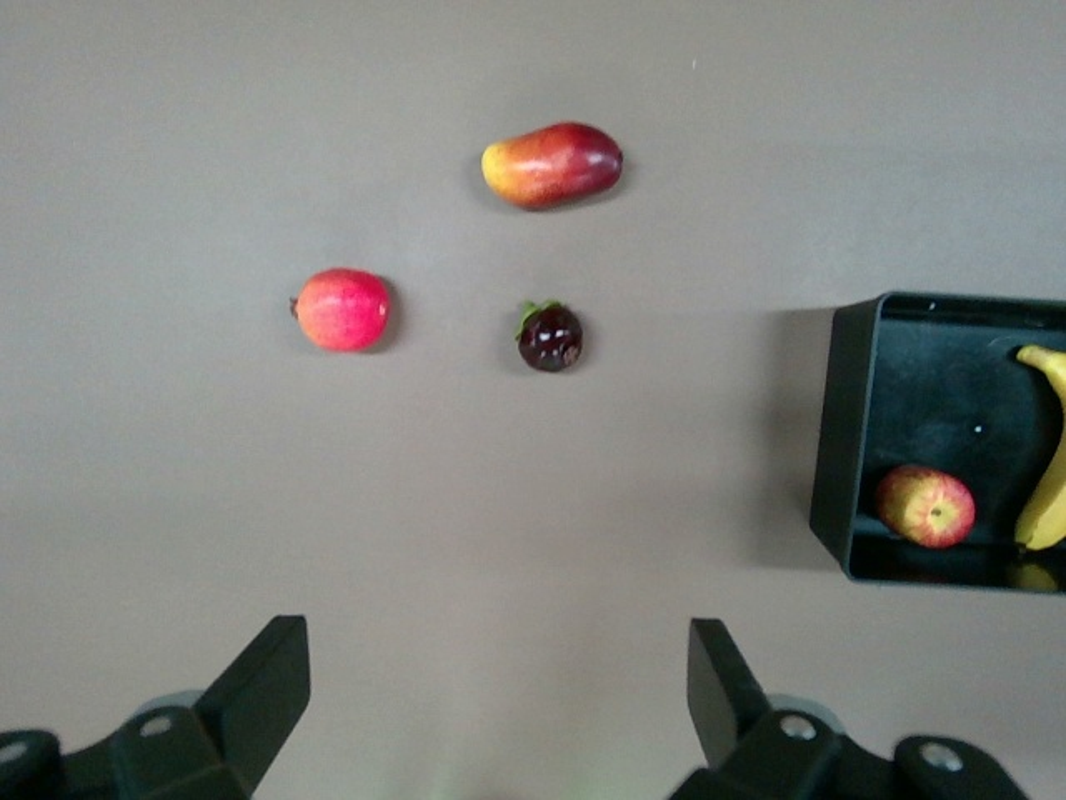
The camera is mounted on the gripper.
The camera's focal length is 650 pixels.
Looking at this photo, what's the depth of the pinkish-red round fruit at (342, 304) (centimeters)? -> 55.0 cm
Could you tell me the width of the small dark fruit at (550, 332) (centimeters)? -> 5.8 cm
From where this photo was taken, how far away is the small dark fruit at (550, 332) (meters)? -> 0.567 m
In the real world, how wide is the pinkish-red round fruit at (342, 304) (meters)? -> 0.083 m
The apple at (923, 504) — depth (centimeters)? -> 56.0 cm
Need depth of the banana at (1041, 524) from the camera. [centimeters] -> 59.6 cm
